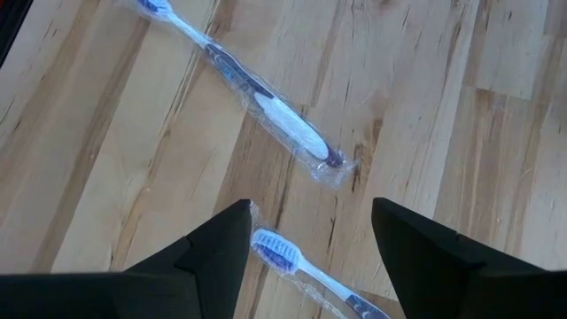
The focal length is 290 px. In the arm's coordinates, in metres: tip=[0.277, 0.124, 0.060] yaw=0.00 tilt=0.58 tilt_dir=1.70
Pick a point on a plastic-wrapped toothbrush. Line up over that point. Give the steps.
Plastic-wrapped toothbrush: at (330, 167)
Spot straight below the gripper: (317, 213)
Error right in the picture ~ 0.009 m
Error up in the picture ~ 0.029 m
Picture right, in the arm's axes = (cos(yaw), sin(yaw)) = (cos(0.00), sin(0.00)) = (1.000, 0.000)
Picture up, in the arm's axes = (-sin(yaw), cos(yaw)) = (0.000, 1.000)
Move = error right * picture right + error up * picture up = 0.009 * (1.000, 0.000) + 0.029 * (0.000, 1.000) = (0.009, 0.029) m
Target = tip + move = (0.277, 0.124) + (0.009, 0.029) = (0.286, 0.153) m
Distance to move = sqrt(0.009**2 + 0.029**2) = 0.030 m
Lined up to begin with (within 0.02 m)? 0.030 >= 0.02, so no
